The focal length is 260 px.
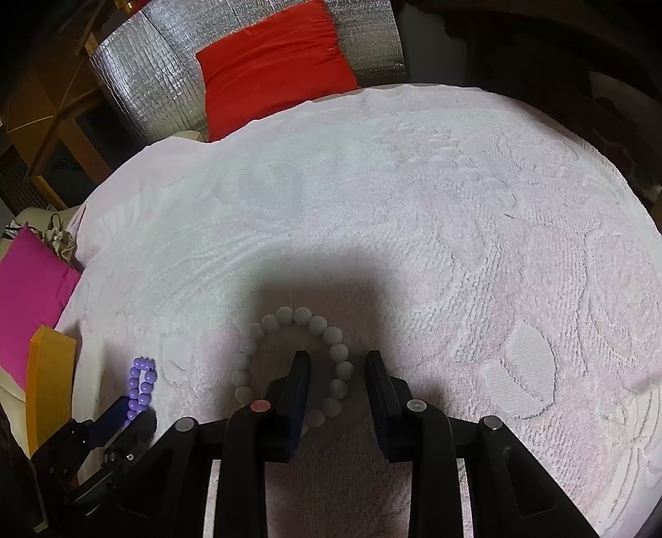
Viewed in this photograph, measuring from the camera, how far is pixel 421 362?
4.57 inches

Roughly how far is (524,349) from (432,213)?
104mm

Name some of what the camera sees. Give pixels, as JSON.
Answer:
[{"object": "white bead bracelet", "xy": [289, 360]}, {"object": "pink cushion", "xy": [29, 298]}]

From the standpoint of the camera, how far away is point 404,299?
134 mm

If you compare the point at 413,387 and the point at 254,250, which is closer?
the point at 413,387

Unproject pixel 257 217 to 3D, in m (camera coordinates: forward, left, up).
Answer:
(0.199, 0.064, 0.063)

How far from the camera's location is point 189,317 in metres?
0.164

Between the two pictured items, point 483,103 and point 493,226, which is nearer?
point 493,226

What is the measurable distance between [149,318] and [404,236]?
21.6cm

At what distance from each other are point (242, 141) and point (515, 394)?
446mm

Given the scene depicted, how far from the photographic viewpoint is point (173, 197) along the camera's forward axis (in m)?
0.307

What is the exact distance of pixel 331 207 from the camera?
0.181 m

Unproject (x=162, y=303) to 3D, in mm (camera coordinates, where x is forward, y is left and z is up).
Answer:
(182, 148, -10)

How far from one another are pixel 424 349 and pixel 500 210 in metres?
0.115

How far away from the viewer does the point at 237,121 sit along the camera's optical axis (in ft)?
1.583

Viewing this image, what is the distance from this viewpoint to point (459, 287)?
0.130 m

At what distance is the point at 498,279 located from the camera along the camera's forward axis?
0.125 meters

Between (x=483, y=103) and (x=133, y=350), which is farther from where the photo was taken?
(x=483, y=103)
